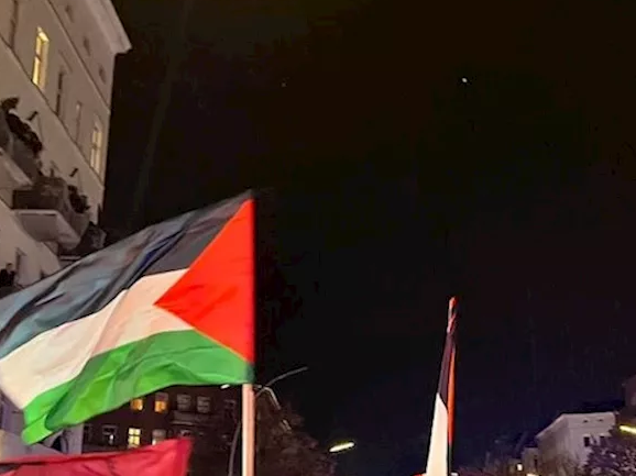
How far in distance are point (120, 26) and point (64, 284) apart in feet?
113

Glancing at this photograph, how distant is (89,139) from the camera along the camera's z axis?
3817 centimetres

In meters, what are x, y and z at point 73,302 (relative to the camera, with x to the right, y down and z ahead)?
(-1.70, 0.46, 7.95)

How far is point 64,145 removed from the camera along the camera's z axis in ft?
115

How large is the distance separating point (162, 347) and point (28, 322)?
3.26 feet

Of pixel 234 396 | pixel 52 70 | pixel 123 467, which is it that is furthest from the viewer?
pixel 234 396

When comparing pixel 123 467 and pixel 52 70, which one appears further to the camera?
pixel 52 70

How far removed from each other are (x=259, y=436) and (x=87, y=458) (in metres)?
39.9

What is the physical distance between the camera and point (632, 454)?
60360mm

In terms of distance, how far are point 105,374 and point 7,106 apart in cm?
1996

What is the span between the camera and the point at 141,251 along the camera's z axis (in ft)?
26.1

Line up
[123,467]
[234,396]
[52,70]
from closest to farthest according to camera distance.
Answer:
1. [123,467]
2. [52,70]
3. [234,396]

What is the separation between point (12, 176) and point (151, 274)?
821 inches

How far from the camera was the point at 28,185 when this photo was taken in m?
29.1

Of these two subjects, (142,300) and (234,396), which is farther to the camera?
(234,396)

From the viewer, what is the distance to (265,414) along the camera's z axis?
50834mm

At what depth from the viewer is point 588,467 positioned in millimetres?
69003

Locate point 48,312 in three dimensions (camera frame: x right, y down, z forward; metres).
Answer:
(-1.87, 0.52, 7.95)

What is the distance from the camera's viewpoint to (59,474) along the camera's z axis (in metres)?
7.84

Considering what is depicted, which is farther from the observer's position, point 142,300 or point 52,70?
point 52,70

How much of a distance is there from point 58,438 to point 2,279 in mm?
9646

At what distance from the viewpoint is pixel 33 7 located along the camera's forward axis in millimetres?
31410

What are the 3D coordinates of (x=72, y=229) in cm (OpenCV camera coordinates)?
(-693, -22, 3242)
